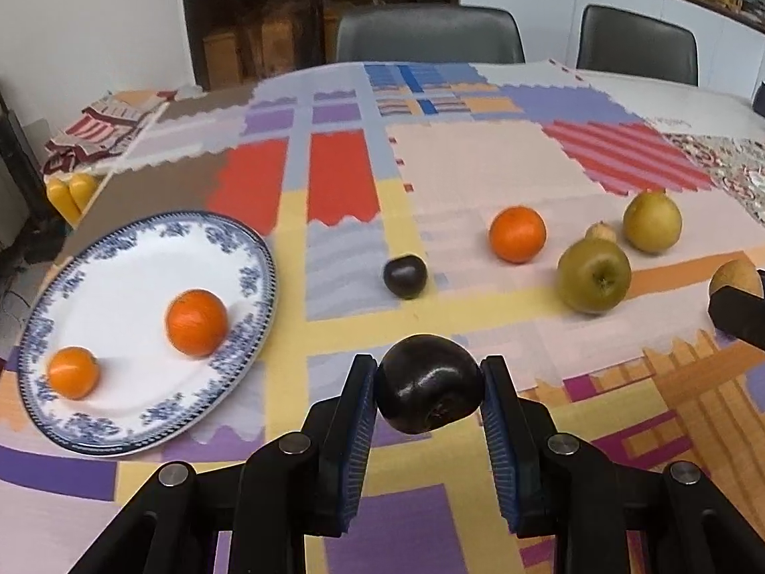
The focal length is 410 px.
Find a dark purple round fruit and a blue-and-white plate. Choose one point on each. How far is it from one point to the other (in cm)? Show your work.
Dark purple round fruit: at (427, 383), depth ≈ 10.2 cm
Blue-and-white plate: at (106, 304), depth ≈ 23.7 cm
Offset in the image plane ≈ 23.9 cm
Depth offset = 23.7 - 10.2 = 13.5 cm
Total distance = √(offset in the image plane² + depth offset²) = √(23.9² + 13.5²) = 27.4 cm
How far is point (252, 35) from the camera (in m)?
1.129
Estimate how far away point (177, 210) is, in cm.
30.6
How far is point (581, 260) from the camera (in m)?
0.237
